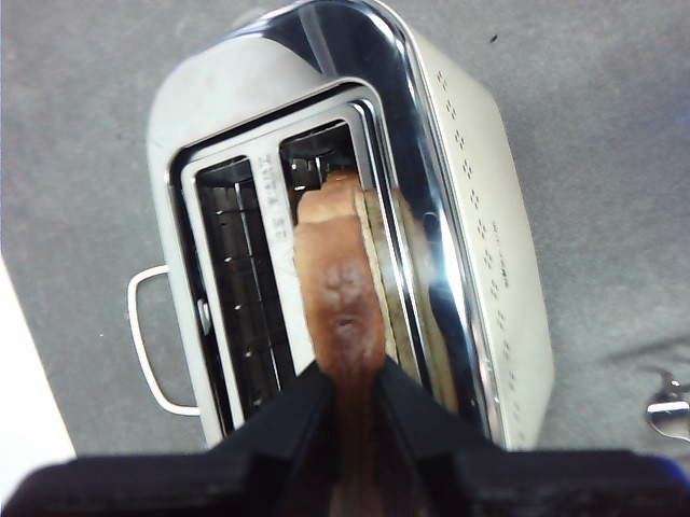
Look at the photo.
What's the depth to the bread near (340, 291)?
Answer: 10.7 centimetres
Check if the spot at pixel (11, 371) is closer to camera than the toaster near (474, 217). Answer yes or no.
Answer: No
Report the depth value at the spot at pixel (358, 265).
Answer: 10.9 centimetres
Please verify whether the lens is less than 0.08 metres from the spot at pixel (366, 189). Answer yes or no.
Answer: No
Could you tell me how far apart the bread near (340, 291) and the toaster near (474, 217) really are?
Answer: 11.7 centimetres
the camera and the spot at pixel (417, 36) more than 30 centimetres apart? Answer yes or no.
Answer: No
